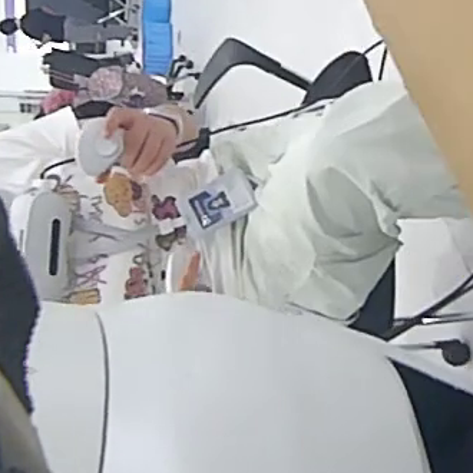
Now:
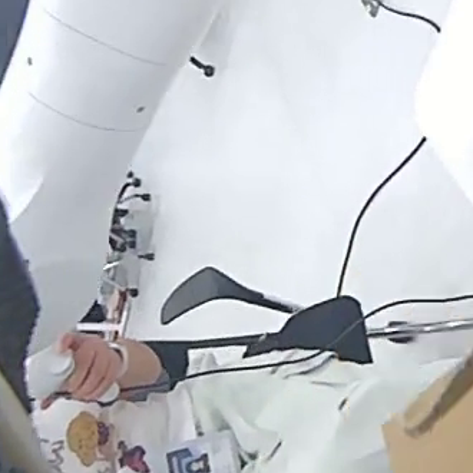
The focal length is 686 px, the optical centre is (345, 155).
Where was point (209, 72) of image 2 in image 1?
out of view
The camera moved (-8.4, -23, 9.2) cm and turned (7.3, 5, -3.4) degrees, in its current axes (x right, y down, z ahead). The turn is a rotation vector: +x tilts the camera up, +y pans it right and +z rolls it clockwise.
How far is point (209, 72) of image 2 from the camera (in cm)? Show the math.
Match in image 1: out of view, so can't triangulate
Depth ≈ 328.2 cm
